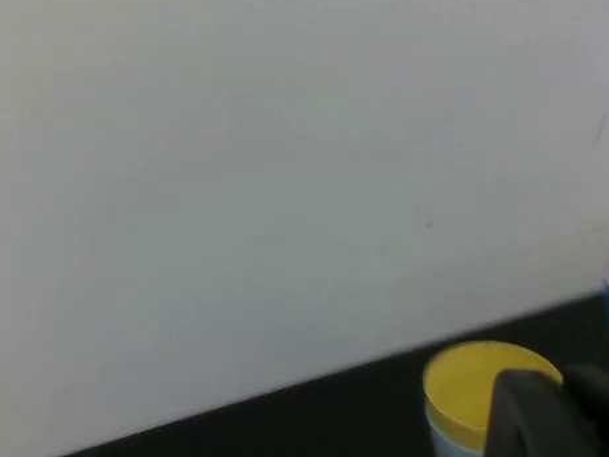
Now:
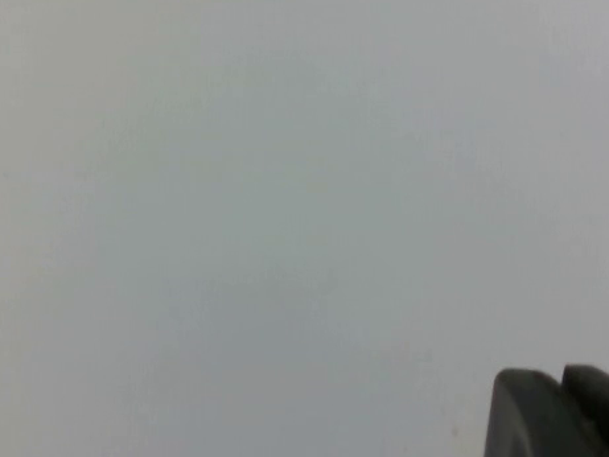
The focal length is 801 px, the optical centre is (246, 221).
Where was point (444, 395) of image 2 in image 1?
[424, 198]
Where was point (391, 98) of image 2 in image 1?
out of view
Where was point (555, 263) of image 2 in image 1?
[538, 44]
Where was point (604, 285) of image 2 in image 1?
[591, 63]
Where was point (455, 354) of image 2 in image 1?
[433, 155]
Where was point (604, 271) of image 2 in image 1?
[591, 47]
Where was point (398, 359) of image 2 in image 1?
[374, 167]
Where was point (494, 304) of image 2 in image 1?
[474, 97]
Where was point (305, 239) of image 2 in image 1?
[263, 48]
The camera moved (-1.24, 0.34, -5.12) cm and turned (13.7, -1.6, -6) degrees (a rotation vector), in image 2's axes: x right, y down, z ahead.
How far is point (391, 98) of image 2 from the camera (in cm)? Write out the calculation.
In image 1: out of view, so can't triangulate
Depth by eye ≈ 58.5 cm
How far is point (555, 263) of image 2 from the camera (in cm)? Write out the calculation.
In image 1: (538, 44)
Lens distortion: small
With the camera's turn undone = (538, 44) rotated by (-13.7, 1.6, 6) degrees = (565, 269)
Disparity in x = 565 - 555 = 10 px
Pixels from centre = 565 - 246 = 319 px
Depth = (focal length · move right - pixels from centre · move ahead) / disparity = (801 · (-1.24) - 319 · (-5.12)) / 10 = (-993.24 - (-1633.28)) / 10 = 640.04 / 10 = 64.0 cm
